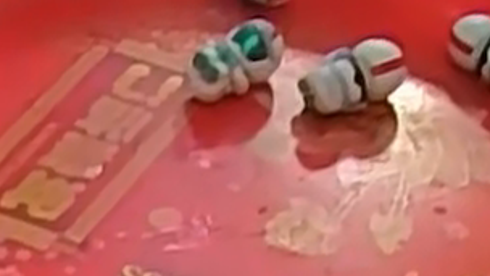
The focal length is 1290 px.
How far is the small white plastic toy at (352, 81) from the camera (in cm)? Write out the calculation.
Edge pixels: (300, 94), (404, 59)
Actual size ≈ 2.5 cm
Apparent size = √((404 - 300)² + (94 - 59)²) = 110 px
Depth = focal length · actual size / apparent size = 1290 · 2.5 / 110 = 29.3 cm
